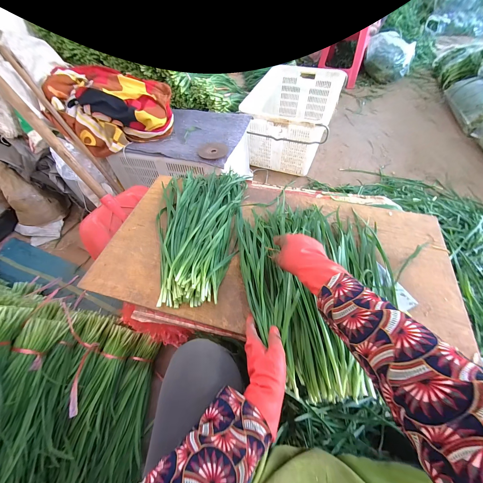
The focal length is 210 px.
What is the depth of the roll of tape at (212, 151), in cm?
85.0
